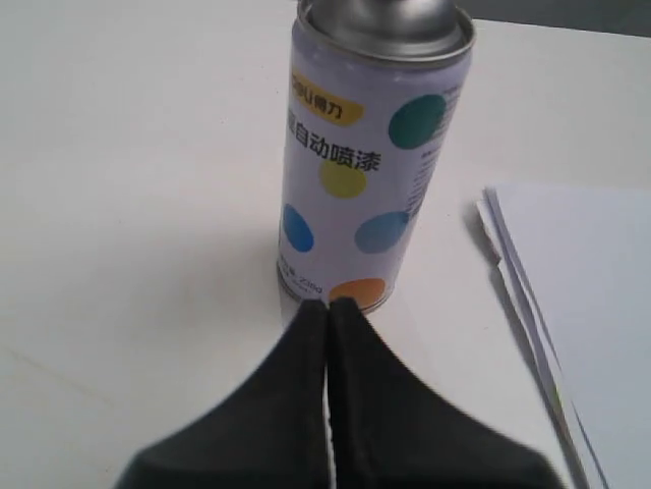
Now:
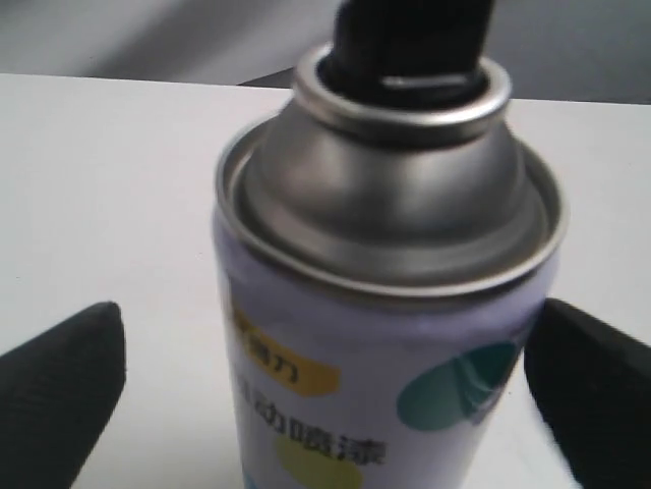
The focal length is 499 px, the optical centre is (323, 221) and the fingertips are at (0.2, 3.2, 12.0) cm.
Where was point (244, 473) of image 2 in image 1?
[285, 209]
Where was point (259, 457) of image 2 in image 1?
[306, 187]
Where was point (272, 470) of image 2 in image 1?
[314, 192]
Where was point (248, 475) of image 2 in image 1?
[289, 206]
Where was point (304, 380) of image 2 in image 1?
[344, 116]
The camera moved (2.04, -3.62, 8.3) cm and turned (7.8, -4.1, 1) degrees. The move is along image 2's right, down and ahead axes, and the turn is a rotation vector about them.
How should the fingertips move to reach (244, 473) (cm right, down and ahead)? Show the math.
Match in image 1: (285, 209)
Lens distortion: small
Without the rotation = (285, 209) rotated by (-7.8, 4.1, -1) degrees = (321, 277)
Disparity in y = 277 - 473 = -196 px
Pixels from centre = 277 - 221 = 56 px
Depth = (focal length * move down - pixels from centre * move ahead) / disparity = (499 * (-3.62) - 56 * 8.3) / (-196) = (-1806.38 - 464.8) / (-196) = -2271.18 / (-196) = 11.6 cm
Right of the camera = (x - centre x) * depth / focal length = (244 - 323) * 11.6 / 499 = -1.8 cm
Down from the camera = (y - centre y) * depth / focal length = (473 - 221) * 11.6 / 499 = 5.9 cm
Offset = (right, down, depth) - fingertips = (-1.8, 5.9, 11.6) - (0.2, 3.2, 12.0) = (-2.0, 2.7, -0.4) cm
Between the fingers? no
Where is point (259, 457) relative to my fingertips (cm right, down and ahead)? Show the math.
Match in image 1: (306, 187)
Lens distortion: small
Without the rotation = (306, 187) rotated by (-7.8, 4.1, -1) degrees = (342, 255)
Disparity in y = 255 - 457 = -202 px
Pixels from centre = 255 - 221 = 34 px
Depth = (focal length * move down - pixels from centre * move ahead) / disparity = (499 * (-3.62) - 34 * 8.3) / (-202) = (-1806.38 - 282.2) / (-202) = -2088.58 / (-202) = 10.3 cm
Right of the camera = (x - centre x) * depth / focal length = (259 - 323) * 10.3 / 499 = -1.3 cm
Down from the camera = (y - centre y) * depth / focal length = (457 - 221) * 10.3 / 499 = 4.9 cm
Offset = (right, down, depth) - fingertips = (-1.3, 4.9, 10.3) - (0.2, 3.2, 12.0) = (-1.5, 1.7, -1.7) cm
Between the fingers? yes
